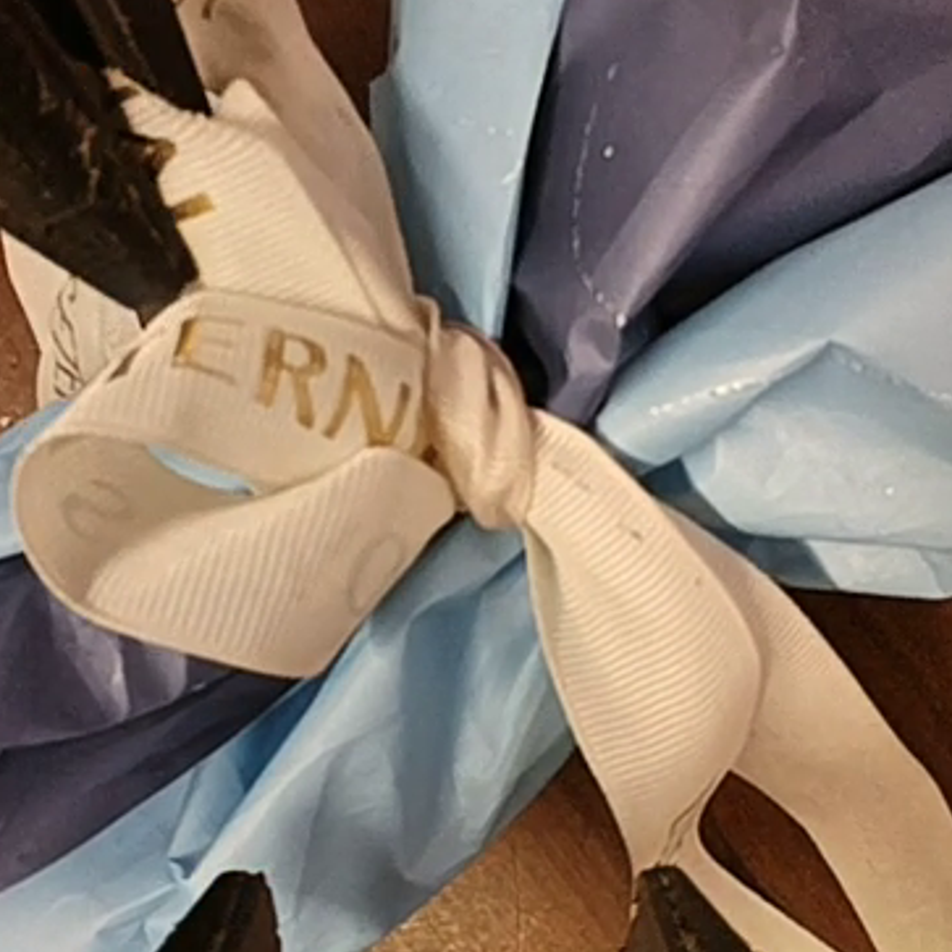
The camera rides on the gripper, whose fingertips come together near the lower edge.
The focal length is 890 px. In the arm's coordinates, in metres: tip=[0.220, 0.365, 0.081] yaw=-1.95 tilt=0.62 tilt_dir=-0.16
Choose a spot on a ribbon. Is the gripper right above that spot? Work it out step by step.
Ribbon: pixel (355, 418)
Going straight down, the gripper lands at: (467, 877)
Offset right in the picture ≈ -0.006 m
Offset up in the picture ≈ 0.055 m
Picture right, in the arm's axes = (cos(yaw), sin(yaw)) = (cos(-1.95), sin(-1.95)) = (-0.370, -0.929)
Picture up, in the arm's axes = (-sin(yaw), cos(yaw)) = (0.929, -0.370)
Move = offset right × picture right + offset up × picture up = -0.006 × (-0.370, -0.929) + 0.055 × (0.929, -0.370) = (0.053, -0.015) m
Target = tip + move = (0.220, 0.365) + (0.053, -0.015) = (0.273, 0.350) m
Distance to move = √(0.053² + (-0.015)²) = 0.055 m
Lined up (within 0.02 m)? 0.055 ≥ 0.02, so no
